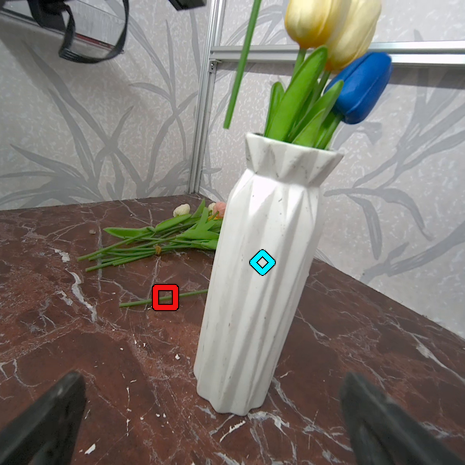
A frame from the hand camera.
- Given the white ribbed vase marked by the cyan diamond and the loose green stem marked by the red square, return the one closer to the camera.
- the white ribbed vase
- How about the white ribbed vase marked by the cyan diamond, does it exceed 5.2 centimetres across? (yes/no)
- yes
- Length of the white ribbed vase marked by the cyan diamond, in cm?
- 23.5 centimetres
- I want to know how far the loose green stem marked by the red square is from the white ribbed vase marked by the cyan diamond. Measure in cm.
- 23.4 centimetres
